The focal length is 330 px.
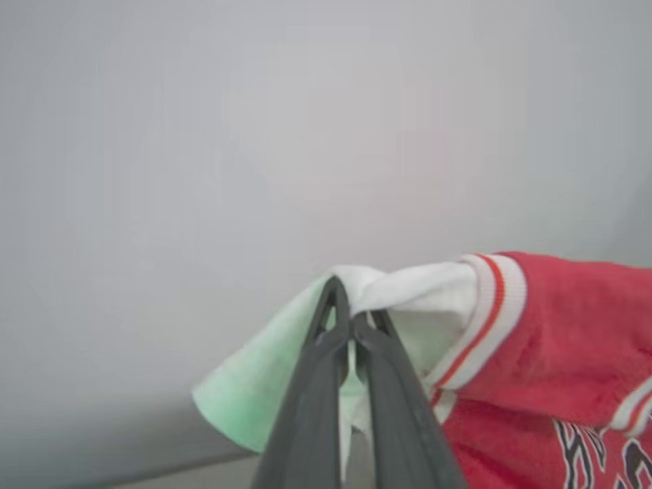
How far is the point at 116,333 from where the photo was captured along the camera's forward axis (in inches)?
11.97

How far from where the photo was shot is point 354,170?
0.290 meters

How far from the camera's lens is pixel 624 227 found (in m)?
0.442

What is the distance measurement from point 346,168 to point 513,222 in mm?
224

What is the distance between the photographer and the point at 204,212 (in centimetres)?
27.4

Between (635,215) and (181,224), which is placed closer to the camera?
(181,224)

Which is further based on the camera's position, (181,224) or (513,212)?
(513,212)

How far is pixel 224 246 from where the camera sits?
0.291 m

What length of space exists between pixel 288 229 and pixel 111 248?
0.138m

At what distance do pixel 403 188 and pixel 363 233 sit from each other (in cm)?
5.8

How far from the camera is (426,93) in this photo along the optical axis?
11.29 inches

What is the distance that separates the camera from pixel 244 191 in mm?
274

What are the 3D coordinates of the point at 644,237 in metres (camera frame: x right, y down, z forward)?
(0.494, -0.010, 0.469)

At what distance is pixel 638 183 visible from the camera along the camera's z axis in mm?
409

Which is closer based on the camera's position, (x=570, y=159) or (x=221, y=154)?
(x=221, y=154)

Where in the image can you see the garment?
[583, 327]

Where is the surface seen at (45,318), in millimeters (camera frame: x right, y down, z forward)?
(-228, 60, 281)

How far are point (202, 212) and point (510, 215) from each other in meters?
0.325
